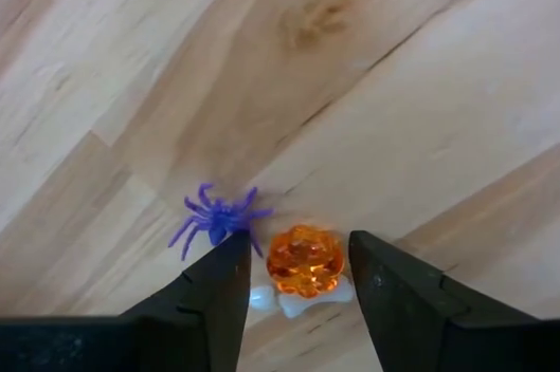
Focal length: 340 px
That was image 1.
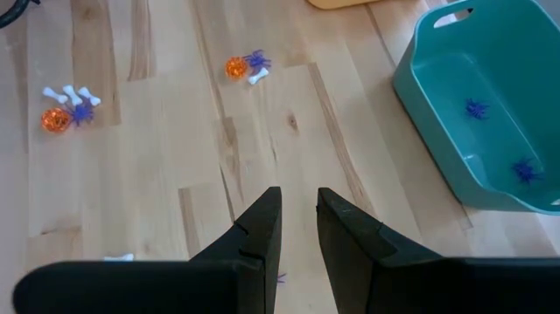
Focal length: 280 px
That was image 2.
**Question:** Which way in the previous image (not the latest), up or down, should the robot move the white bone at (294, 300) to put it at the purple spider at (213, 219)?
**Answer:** Up.

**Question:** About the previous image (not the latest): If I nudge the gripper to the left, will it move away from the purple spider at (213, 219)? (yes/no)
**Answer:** No.

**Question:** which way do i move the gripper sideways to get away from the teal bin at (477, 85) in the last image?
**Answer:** Left.

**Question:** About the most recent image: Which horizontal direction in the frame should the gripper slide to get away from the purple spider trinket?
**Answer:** Left.

